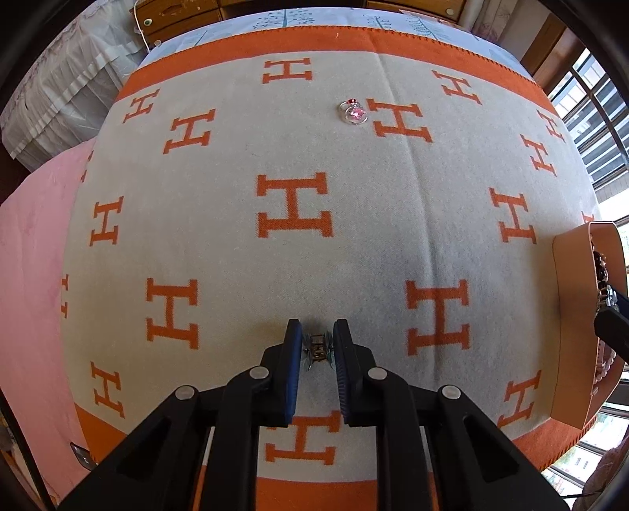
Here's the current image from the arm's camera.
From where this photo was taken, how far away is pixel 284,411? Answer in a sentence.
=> Pixel 284,411 sits about 6.7 cm away.
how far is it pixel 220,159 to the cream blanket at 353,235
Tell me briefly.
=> approx 11.0 cm
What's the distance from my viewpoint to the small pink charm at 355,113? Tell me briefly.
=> 15.3 cm.
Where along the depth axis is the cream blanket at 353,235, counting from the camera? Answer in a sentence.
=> The cream blanket at 353,235 sits about 14.1 cm away.
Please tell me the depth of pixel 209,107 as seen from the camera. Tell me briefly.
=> About 16.5 cm.
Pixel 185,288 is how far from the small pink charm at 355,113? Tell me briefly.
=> approx 17.2 cm
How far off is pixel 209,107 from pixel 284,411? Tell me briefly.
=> Roughly 22.6 cm.
